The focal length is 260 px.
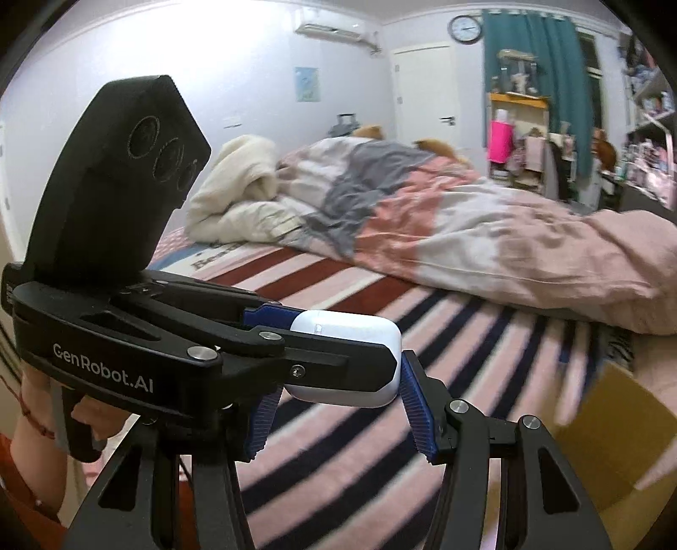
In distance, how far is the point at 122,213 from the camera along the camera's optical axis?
0.066 m

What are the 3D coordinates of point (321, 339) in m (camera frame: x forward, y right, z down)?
(0.078, -0.005, 0.016)

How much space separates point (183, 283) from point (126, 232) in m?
0.041

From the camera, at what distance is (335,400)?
96 mm

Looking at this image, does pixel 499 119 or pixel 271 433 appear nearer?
pixel 271 433

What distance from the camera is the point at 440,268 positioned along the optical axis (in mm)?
471

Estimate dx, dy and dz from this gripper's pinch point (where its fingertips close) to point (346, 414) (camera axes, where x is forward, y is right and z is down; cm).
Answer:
(16.5, 0.9, 11.8)

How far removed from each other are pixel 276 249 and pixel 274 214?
3.93 inches

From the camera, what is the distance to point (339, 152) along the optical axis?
70.1cm

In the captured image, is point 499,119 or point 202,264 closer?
point 202,264

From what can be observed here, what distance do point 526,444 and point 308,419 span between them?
0.282 meters

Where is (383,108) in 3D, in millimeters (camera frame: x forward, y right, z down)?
(2672, 574, -2266)

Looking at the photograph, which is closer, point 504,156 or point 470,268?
point 470,268

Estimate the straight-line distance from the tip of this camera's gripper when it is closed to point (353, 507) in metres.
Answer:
0.195

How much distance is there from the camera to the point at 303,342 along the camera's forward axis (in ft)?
0.246

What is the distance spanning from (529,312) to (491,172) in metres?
2.374

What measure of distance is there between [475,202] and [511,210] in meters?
0.082

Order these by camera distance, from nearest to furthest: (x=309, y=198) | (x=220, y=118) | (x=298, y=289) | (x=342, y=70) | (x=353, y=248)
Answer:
(x=298, y=289)
(x=353, y=248)
(x=309, y=198)
(x=220, y=118)
(x=342, y=70)

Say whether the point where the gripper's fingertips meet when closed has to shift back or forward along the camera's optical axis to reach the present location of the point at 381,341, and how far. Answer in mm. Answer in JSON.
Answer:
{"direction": "back", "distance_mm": 26}

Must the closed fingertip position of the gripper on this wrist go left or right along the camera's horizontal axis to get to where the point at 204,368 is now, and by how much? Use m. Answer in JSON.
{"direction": "left", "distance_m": 0.028}

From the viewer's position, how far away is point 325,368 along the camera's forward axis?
7.0 cm

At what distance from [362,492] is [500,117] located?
276.3cm

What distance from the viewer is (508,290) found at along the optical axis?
15.18 inches

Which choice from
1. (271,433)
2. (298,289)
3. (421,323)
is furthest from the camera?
(298,289)

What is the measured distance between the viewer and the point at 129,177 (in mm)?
61

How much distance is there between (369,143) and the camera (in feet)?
2.251

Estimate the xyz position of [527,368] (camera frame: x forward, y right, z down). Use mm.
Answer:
(306, 288, 122)
